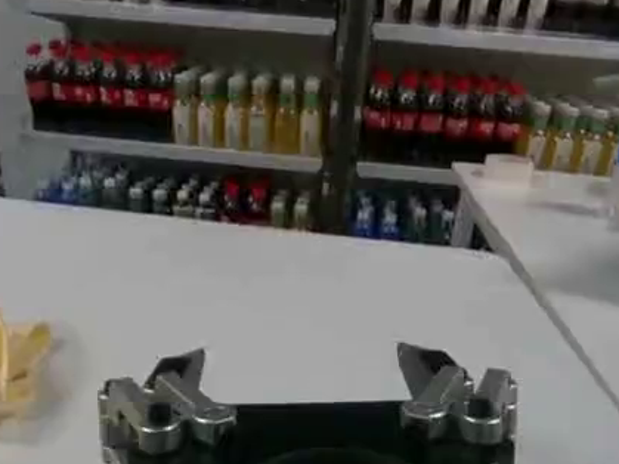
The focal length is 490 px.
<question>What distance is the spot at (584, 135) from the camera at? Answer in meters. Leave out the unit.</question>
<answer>1.36</answer>
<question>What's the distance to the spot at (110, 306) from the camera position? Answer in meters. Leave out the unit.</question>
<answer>0.45</answer>
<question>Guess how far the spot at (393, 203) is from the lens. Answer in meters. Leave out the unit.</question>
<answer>1.55</answer>
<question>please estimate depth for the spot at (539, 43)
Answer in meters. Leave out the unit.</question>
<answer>1.28</answer>
